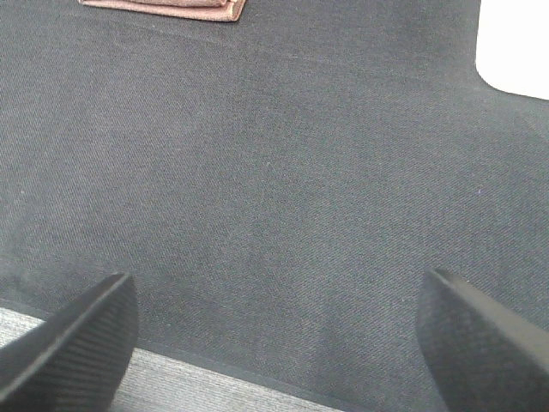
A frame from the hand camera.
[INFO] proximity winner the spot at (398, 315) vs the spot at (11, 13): The spot at (398, 315).
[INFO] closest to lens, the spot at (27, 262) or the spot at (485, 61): The spot at (27, 262).
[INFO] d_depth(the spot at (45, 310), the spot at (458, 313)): 219 mm.
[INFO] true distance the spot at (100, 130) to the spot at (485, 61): 356 mm.
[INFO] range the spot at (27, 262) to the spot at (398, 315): 283 mm.
